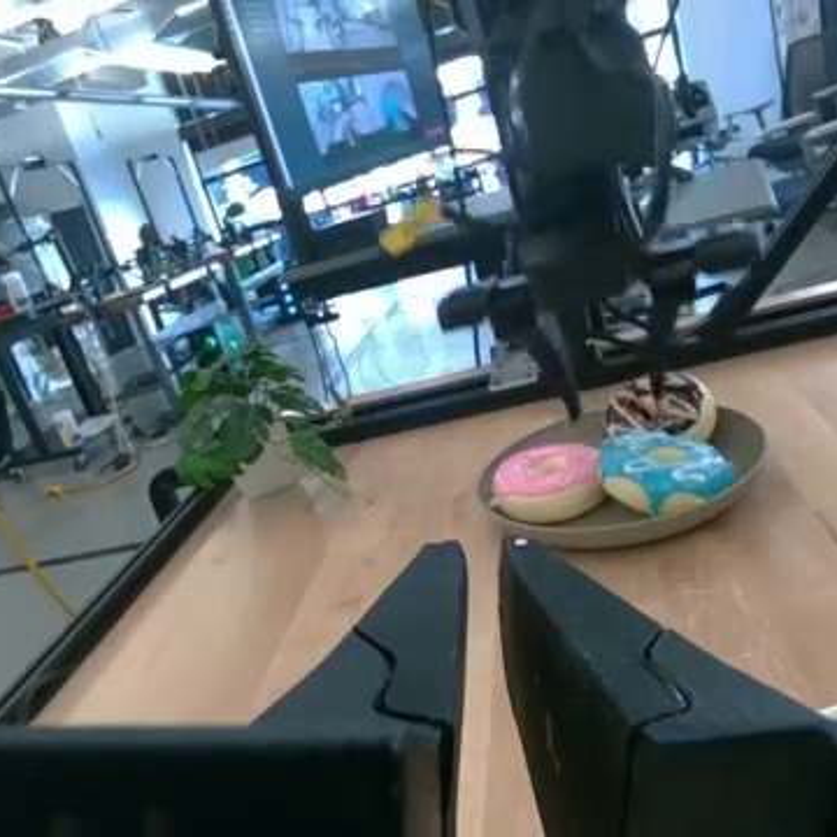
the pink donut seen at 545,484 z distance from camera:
50.3 cm.
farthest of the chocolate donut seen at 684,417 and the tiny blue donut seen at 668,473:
The chocolate donut.
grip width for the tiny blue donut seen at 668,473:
7.5 cm.
